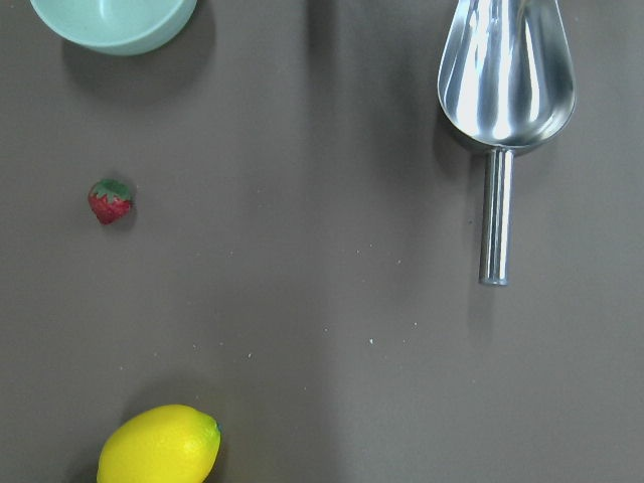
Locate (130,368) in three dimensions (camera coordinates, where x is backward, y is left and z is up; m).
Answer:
(-0.378, 0.157, -0.105)

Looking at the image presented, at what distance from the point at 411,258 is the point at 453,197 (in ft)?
0.191

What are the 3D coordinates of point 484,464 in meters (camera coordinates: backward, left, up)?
(-0.351, -0.122, -0.170)

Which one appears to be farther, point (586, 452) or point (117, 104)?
point (117, 104)

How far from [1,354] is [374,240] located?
324 millimetres

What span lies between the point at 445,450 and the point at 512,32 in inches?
12.75

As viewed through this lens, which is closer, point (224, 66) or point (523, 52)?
point (523, 52)

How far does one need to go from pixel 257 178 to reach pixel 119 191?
108 mm

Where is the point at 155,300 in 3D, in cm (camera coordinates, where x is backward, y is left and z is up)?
(-38.0, 13.7, -4.9)

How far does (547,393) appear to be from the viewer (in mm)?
351

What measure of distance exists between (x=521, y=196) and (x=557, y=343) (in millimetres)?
115

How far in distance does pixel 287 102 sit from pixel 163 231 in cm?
14.8

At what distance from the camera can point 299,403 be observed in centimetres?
36.6

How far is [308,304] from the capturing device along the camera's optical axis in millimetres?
370

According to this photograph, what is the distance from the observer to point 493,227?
1.020 ft

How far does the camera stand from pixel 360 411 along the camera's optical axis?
14.23 inches

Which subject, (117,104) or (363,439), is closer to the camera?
(363,439)

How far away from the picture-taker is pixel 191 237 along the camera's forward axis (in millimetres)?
381

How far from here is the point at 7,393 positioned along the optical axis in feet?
1.259

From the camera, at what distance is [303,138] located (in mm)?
379

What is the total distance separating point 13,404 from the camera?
0.383 m
